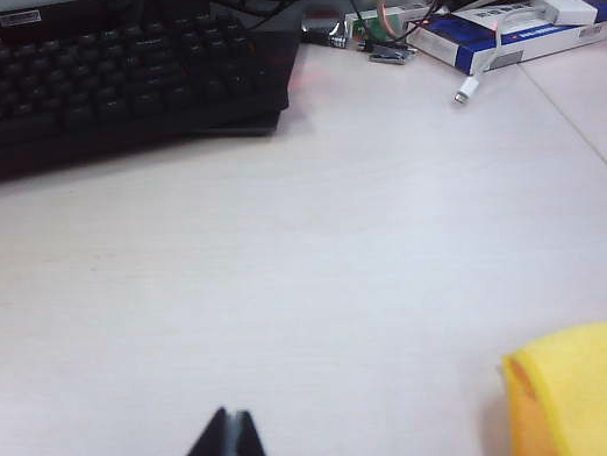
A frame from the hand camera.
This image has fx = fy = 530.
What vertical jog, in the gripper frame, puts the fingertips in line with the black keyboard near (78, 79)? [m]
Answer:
0.032 down
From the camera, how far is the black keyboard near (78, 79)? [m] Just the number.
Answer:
0.405
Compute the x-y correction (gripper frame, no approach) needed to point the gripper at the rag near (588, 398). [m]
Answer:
0.122 right, 0.079 down
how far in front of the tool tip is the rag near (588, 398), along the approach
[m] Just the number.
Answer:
0.075
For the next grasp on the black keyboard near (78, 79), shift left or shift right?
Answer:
left
